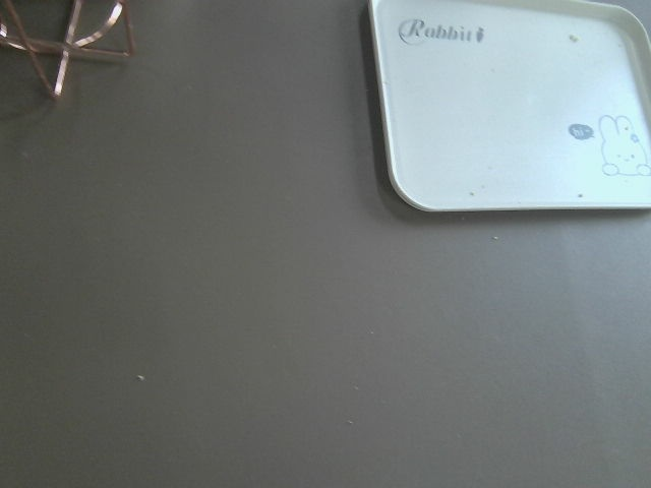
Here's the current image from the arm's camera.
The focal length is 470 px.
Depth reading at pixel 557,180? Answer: By my estimate, pixel 557,180 is 42.6 cm from the camera.
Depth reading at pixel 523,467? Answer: By my estimate, pixel 523,467 is 35.1 cm from the camera.
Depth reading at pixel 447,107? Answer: By my estimate, pixel 447,107 is 42.3 cm from the camera.
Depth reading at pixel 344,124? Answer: By my estimate, pixel 344,124 is 39.1 cm from the camera.
